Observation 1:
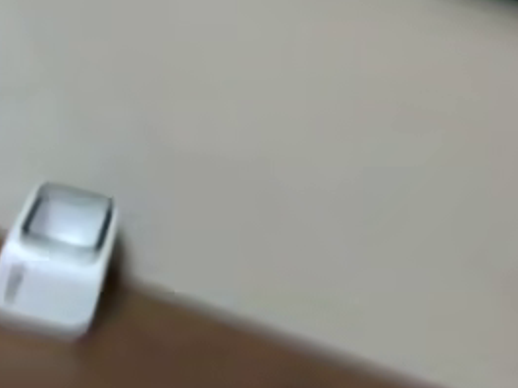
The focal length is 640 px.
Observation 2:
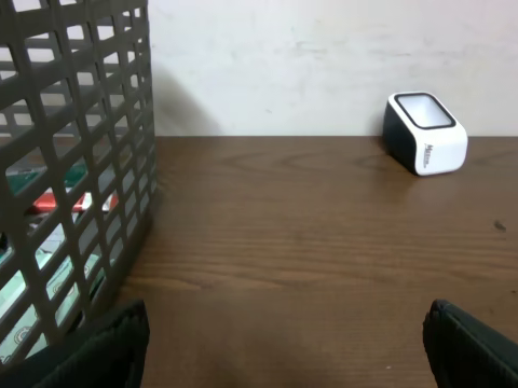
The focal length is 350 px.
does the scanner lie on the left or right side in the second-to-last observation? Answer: left
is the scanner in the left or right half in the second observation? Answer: right
